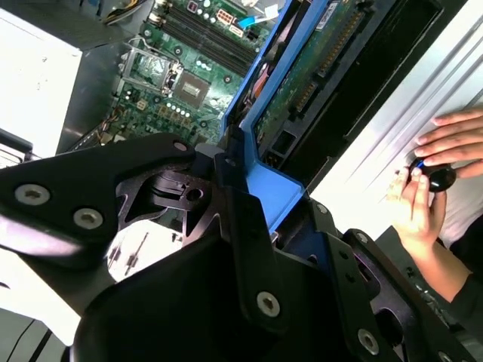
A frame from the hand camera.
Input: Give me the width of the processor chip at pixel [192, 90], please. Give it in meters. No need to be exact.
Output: Approx. 0.04 meters
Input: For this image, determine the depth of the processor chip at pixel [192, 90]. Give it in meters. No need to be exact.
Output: Approx. 0.42 meters
